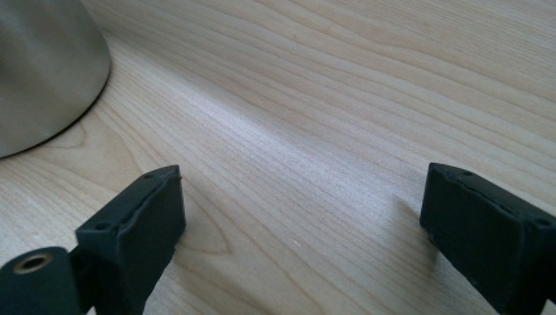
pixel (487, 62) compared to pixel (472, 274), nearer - pixel (472, 274)
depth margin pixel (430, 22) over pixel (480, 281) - 3.4 inches
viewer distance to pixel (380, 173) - 4.3 inches
